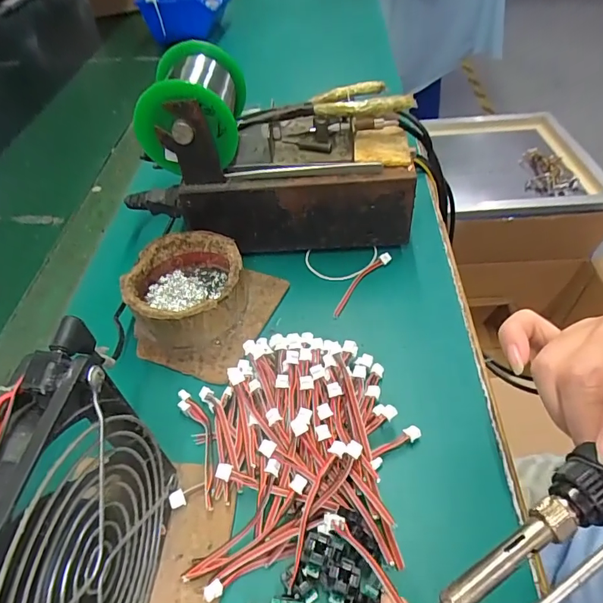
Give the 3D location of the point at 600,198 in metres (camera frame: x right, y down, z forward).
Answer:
(0.668, -0.229, 0.990)

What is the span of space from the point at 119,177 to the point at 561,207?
0.94 meters

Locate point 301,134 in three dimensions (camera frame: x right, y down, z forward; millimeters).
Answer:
(0, -134, 356)

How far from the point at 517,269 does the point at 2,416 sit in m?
1.15

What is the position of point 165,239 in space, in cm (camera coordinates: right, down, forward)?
(-10.4, -4.7, 33.7)

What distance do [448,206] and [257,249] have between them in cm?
21.1

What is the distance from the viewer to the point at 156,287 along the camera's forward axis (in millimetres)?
338

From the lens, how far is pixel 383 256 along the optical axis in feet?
1.18

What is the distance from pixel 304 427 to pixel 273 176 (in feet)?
0.60

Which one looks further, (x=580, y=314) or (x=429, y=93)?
(x=429, y=93)

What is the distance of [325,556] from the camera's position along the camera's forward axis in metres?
0.21

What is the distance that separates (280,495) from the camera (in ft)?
0.78

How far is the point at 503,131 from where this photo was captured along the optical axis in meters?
1.29

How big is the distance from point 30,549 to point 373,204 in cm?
28.7

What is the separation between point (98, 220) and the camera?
0.43m

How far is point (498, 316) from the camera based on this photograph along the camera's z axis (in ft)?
3.86

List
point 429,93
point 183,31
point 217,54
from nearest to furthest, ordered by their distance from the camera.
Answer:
1. point 217,54
2. point 183,31
3. point 429,93

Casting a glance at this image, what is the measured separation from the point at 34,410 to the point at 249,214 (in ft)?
0.72

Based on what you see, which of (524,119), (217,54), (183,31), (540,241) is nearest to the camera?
(217,54)

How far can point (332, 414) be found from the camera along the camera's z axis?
259mm

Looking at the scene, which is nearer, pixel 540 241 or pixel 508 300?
pixel 540 241

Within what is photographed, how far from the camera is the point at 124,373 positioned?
30.7cm

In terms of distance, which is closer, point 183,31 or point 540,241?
point 183,31
